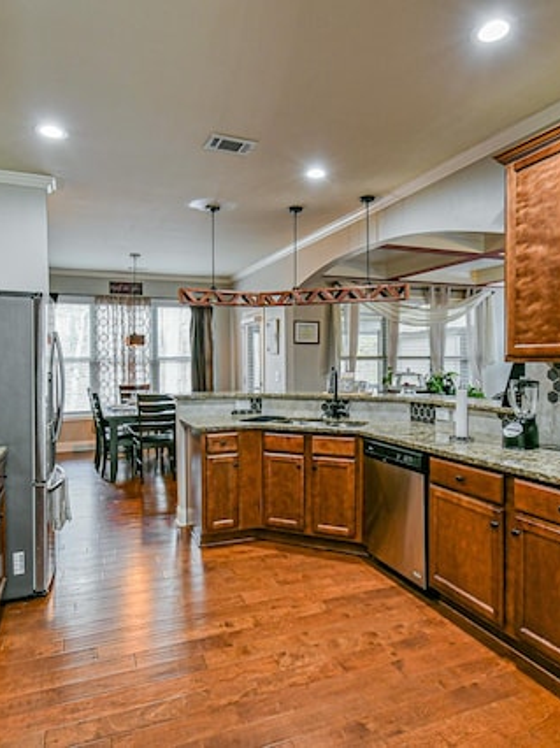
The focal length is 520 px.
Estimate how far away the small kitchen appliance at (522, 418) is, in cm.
272.7
